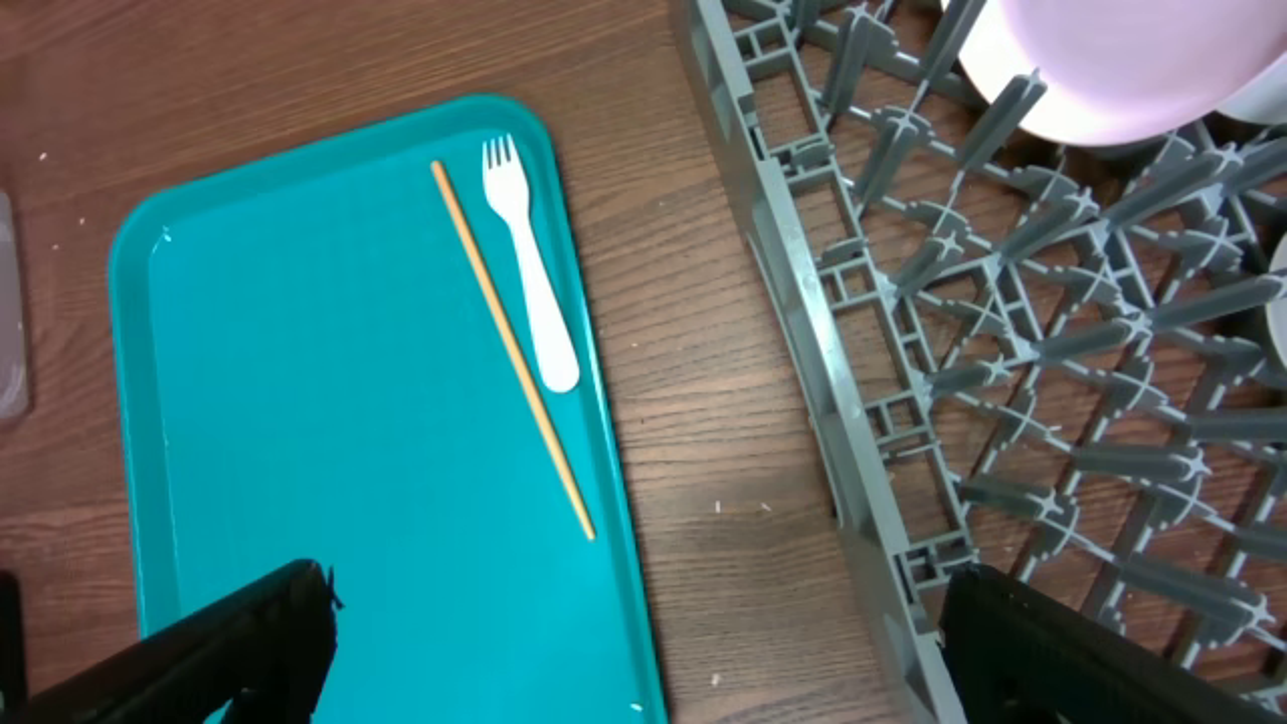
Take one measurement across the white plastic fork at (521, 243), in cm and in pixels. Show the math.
True size ≈ 15.9 cm
Edge pixels: (492, 139), (563, 391)
Size in the image = √((563 - 492)² + (391 - 139)²) = 262 px
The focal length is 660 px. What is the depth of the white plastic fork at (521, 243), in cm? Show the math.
Distance = focal length × true size / size in the image = 660 × 15.9 / 262 = 40.1 cm
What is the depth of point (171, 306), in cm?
42.1
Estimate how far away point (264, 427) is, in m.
0.40
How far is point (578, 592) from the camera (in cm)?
35.5
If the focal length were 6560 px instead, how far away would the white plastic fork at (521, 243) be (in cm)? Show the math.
Distance = focal length × true size / size in the image = 6560 × 15.9 / 262 = 398.1 cm
